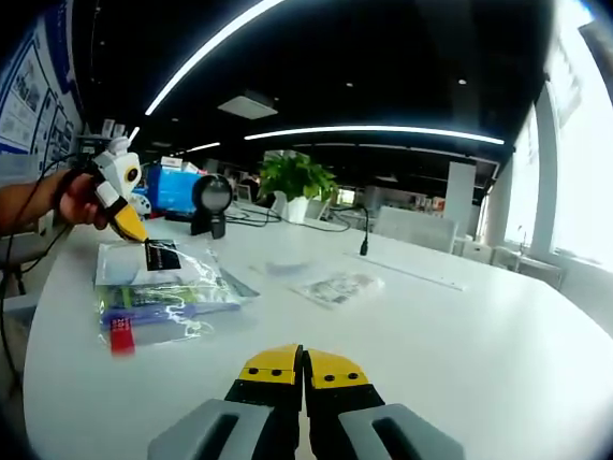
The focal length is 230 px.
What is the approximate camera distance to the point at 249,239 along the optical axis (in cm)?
51.9

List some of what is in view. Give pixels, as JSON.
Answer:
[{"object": "wall posters", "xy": [26, 106]}]

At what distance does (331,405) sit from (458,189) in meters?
5.538

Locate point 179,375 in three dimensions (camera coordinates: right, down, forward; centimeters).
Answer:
(-7.8, 8.7, 10.1)

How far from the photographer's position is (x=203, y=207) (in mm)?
436

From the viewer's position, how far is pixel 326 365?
82 millimetres

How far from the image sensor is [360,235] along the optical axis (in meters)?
0.914

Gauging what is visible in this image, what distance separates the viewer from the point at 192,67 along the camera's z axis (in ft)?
7.736

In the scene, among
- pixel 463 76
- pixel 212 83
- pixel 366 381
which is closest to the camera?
pixel 366 381

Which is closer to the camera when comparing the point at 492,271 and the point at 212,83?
the point at 492,271

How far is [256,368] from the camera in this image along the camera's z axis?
0.077m

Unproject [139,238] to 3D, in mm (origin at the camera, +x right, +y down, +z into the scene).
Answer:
(-185, 7, 201)

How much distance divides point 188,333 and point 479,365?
0.250 metres

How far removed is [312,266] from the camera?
15.49 inches

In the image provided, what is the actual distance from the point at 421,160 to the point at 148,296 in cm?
544.4

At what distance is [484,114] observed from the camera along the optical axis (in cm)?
226.2

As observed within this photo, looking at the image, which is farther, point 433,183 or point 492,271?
point 433,183

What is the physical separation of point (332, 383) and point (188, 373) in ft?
0.312
